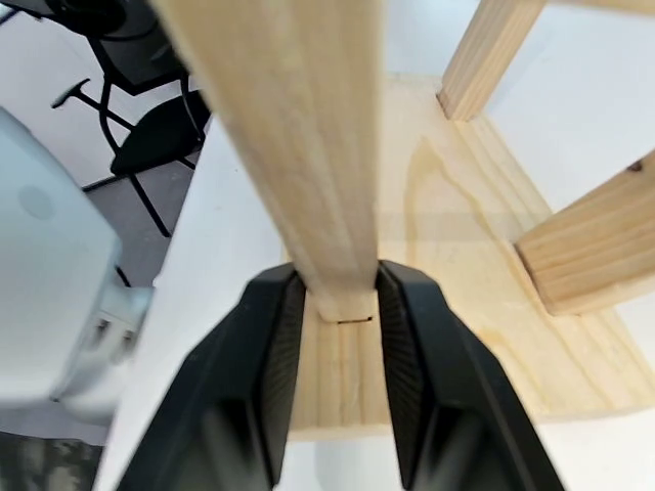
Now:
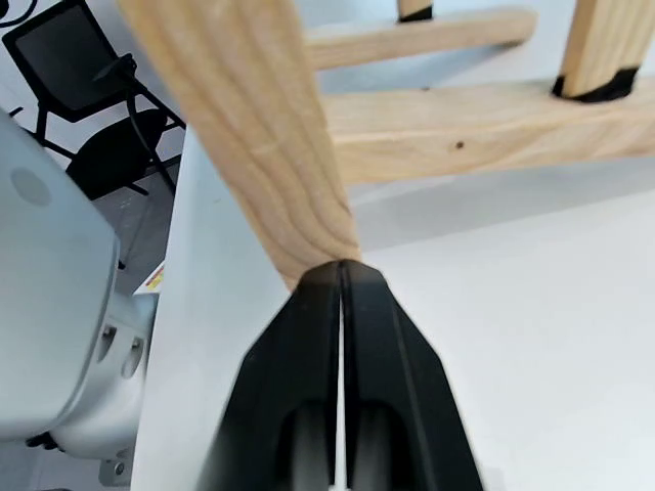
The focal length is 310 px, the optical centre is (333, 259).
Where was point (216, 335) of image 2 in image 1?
[191, 339]
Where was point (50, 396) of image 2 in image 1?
[40, 380]
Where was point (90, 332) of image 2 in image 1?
[79, 328]
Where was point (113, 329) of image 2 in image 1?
[106, 323]
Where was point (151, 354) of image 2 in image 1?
[141, 346]
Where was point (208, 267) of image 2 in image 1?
[198, 272]
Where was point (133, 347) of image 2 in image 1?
[125, 338]
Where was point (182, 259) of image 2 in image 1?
[179, 261]
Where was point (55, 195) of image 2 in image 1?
[60, 207]
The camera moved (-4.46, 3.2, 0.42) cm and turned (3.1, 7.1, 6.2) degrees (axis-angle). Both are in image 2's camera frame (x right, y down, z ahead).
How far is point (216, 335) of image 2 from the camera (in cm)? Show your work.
Match in image 1: (191, 339)
Lens distortion: small
With the camera's turn undone = (191, 339) rotated by (-3.1, -7.1, -6.2) degrees = (150, 382)
Shift in x = 150 - 216 = -66 px
Pixels from centre = 150 - 333 = -183 px
Depth = (focal length * move right - pixels from centre * move ahead) / shift = (310 * (-4.46) - (-183) * 0.42) / (-66) = (-1382.6 - (-76.86)) / (-66) = -1305.74 / (-66) = 19.8 cm
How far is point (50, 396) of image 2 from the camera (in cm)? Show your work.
Match in image 1: (40, 380)
Lens distortion: small
With the camera's turn undone = (40, 380) rotated by (-3.1, -7.1, -6.2) degrees = (-34, 458)
Shift in x = -34 - 50 = -84 px
Pixels from centre = -34 - 333 = -367 px
Depth = (focal length * move right - pixels from centre * move ahead) / shift = (310 * (-4.46) - (-367) * 0.42) / (-84) = (-1382.6 - (-154.14)) / (-84) = -1228.46 / (-84) = 14.6 cm
